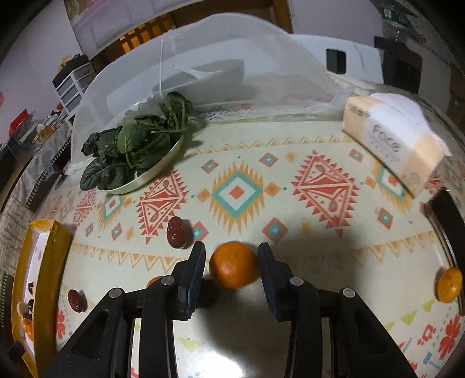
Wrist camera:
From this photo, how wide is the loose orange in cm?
The real-world width of the loose orange is close to 3 centimetres.
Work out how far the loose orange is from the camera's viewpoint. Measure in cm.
From the viewpoint of this photo, the loose orange is 11 centimetres away.
